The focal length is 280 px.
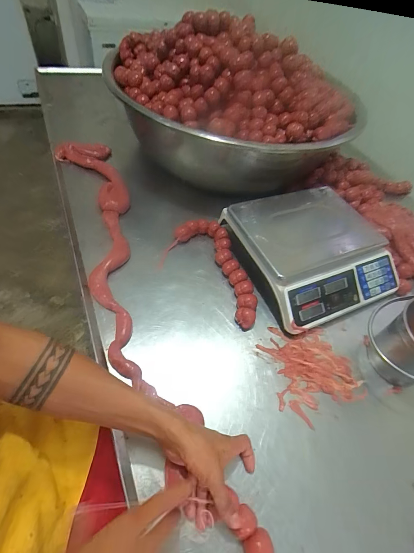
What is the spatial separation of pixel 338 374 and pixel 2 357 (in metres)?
0.54

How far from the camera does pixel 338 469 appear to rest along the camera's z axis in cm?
45.0

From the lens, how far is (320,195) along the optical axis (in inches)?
28.31

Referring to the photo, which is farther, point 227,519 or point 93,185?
point 93,185

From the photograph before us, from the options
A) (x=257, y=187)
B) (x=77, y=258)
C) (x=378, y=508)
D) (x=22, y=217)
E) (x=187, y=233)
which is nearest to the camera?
(x=378, y=508)

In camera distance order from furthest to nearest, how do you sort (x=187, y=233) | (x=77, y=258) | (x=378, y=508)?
(x=187, y=233)
(x=77, y=258)
(x=378, y=508)

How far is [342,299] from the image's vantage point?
0.59 metres

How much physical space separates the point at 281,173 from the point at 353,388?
0.54 metres

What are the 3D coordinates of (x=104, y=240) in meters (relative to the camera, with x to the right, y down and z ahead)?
(-0.240, -0.083, 0.653)

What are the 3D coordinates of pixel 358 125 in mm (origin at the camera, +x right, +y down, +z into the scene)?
(387, -384, 716)

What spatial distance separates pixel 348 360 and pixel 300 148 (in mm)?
471

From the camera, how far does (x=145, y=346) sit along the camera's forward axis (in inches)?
20.81

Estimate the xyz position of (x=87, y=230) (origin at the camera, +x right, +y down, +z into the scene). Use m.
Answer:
(-0.289, -0.111, 0.675)

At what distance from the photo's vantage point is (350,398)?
1.693 ft

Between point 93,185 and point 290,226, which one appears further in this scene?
point 93,185

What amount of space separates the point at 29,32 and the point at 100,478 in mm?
2509

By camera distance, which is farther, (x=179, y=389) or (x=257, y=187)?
(x=257, y=187)

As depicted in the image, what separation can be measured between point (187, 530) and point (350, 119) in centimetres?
94.4

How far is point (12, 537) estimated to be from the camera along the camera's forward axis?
34.2 centimetres

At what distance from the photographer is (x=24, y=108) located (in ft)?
5.84

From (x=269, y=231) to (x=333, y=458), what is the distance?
1.397 ft

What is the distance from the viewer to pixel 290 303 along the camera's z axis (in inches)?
21.49

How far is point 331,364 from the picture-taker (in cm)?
54.6
